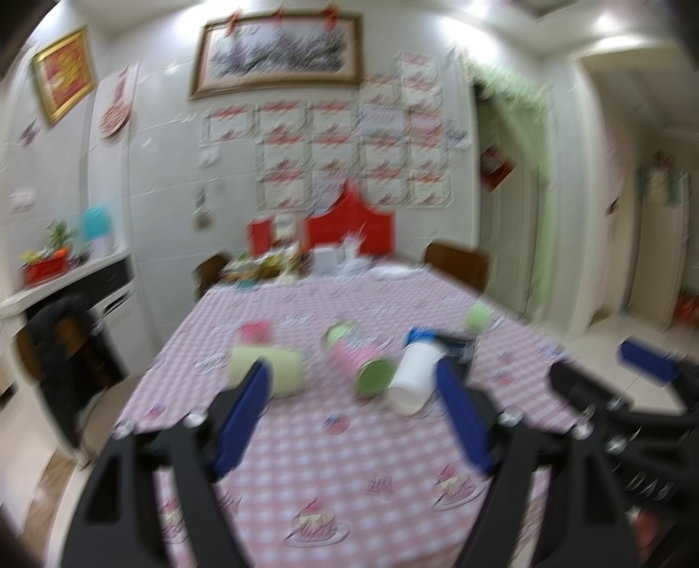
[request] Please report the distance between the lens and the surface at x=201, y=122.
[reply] Roughly 1124mm from the viewpoint.
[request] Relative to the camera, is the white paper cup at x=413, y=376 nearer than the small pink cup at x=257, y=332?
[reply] Yes
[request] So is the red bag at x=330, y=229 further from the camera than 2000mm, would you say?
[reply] No
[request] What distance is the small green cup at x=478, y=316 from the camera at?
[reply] It's roughly 521mm from the lens.
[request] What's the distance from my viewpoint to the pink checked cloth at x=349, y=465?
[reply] 256mm from the camera.
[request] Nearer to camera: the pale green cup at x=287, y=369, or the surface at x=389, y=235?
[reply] Should be the pale green cup at x=287, y=369.
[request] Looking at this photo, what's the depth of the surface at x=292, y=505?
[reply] 202mm or so.
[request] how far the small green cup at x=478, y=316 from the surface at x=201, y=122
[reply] Just about 1535mm.
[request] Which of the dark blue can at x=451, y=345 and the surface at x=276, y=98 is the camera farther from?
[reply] The surface at x=276, y=98 is the more distant one.
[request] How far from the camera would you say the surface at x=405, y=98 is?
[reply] The camera is 1320mm from the surface at x=405, y=98.
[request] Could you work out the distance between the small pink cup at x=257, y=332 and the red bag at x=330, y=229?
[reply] roughly 889mm
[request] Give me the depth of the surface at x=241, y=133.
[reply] Maybe 1200mm.
